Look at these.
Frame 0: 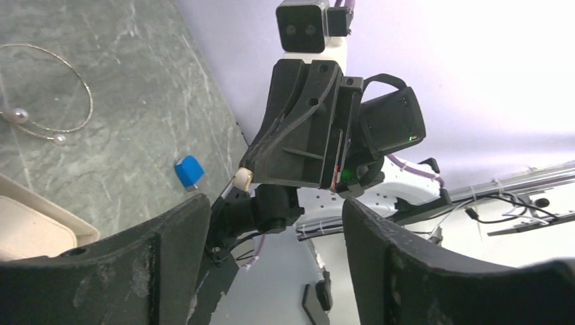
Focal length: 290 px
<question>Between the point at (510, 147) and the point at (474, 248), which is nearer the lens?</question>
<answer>point at (510, 147)</answer>
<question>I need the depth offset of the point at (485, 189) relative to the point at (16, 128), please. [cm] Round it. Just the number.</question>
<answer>41</answer>
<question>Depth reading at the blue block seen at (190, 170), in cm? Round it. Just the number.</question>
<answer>48</answer>
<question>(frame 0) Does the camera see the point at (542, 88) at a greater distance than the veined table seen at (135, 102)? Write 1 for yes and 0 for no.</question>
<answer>1</answer>
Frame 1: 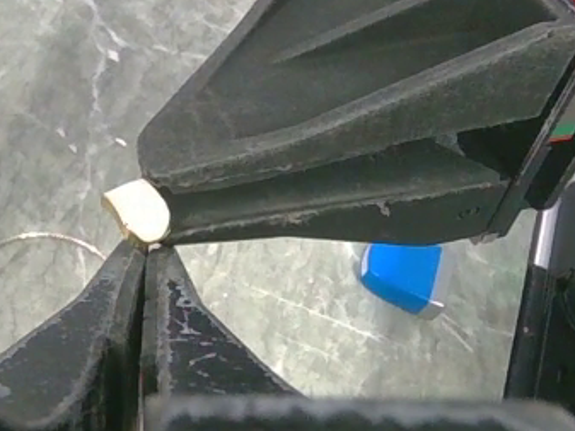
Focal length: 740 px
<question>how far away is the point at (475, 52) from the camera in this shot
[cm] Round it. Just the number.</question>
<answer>14</answer>
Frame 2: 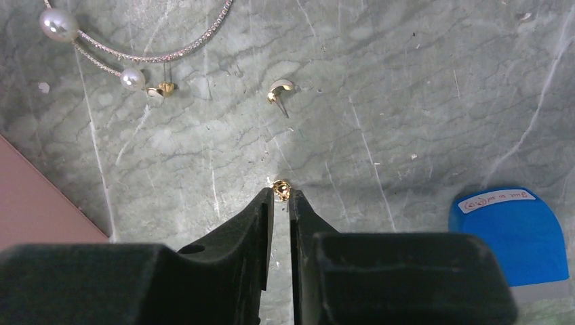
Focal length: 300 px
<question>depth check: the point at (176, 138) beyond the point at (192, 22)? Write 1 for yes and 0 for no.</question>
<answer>1</answer>
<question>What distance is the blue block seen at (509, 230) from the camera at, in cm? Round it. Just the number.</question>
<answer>13</answer>
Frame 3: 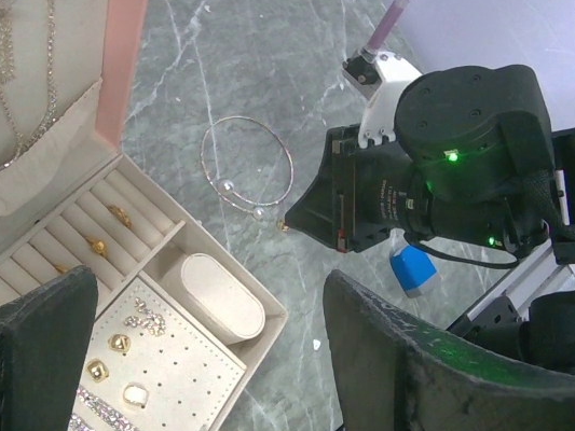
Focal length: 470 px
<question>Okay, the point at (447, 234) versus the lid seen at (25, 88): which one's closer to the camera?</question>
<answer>lid seen at (25, 88)</answer>
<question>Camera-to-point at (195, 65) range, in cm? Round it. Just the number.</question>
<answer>49</answer>
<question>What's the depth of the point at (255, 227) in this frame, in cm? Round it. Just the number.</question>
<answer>45</answer>
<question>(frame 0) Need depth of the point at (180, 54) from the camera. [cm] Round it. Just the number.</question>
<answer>59</answer>
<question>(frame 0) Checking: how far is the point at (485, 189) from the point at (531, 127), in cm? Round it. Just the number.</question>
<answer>17</answer>
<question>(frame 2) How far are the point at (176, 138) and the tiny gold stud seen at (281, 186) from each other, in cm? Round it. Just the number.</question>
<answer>7</answer>
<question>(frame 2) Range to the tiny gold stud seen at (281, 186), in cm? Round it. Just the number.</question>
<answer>16</answer>
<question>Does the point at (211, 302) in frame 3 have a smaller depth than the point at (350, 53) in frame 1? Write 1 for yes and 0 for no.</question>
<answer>0</answer>
